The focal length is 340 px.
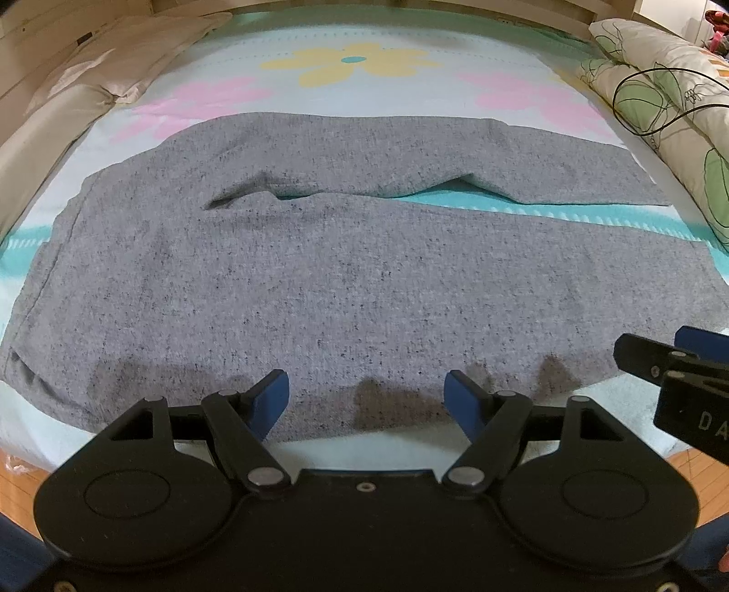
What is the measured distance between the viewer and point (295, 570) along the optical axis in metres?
0.042

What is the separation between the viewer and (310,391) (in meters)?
0.264

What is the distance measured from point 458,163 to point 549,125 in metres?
0.274

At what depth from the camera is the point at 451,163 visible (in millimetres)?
398

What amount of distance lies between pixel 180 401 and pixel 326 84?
55.0 cm

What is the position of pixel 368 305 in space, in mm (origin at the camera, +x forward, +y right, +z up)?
(305, 1, 9)

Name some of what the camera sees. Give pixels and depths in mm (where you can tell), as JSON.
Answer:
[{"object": "rolled quilt", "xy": [675, 114]}, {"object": "floral bedsheet", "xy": [365, 68], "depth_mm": 550}]

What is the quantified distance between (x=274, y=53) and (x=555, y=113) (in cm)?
62.6

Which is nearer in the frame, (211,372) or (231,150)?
(211,372)

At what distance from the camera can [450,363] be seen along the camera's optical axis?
280 mm

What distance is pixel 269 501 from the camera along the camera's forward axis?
58mm

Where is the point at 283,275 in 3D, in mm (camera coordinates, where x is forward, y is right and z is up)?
(311, -78, 37)

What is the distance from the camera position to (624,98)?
55.2 centimetres

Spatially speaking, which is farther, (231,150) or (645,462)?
(231,150)

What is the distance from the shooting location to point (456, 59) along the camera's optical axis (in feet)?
2.040

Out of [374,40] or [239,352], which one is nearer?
[239,352]

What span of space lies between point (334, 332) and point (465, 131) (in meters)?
0.368

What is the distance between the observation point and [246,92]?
49.3 cm
